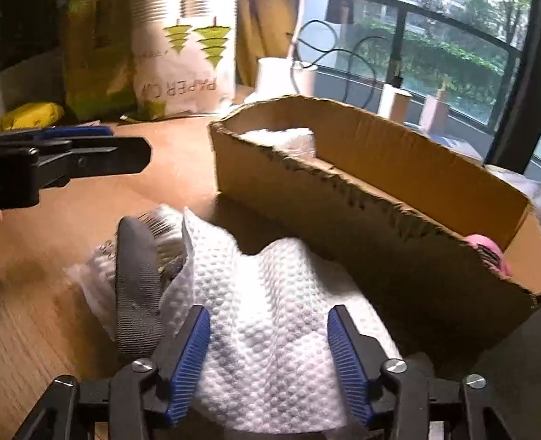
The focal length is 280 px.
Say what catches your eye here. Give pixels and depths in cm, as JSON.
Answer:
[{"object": "white cloth", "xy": [272, 318], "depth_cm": 11.7}]

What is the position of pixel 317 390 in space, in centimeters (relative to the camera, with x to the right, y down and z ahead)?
(1.8, 6.4, 9.2)

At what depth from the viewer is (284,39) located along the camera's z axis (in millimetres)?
396

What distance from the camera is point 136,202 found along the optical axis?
9.05 inches

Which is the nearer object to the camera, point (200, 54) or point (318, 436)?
point (318, 436)

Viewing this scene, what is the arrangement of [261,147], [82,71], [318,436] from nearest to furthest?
[318,436]
[261,147]
[82,71]

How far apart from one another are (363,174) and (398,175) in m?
0.04

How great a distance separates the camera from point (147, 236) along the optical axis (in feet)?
0.45

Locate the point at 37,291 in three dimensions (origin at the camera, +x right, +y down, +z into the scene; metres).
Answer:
(-0.171, 0.049, 0.150)

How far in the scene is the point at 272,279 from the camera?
13.2cm

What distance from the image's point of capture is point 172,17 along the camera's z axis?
0.911ft

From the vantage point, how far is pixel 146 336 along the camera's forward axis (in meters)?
0.11

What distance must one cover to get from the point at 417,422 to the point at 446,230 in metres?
0.10

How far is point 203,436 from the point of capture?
10.5cm

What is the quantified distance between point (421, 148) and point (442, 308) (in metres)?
0.15

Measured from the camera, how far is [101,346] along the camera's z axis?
0.435 feet

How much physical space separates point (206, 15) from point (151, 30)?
0.237 feet

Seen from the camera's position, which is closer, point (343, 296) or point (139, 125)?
point (343, 296)
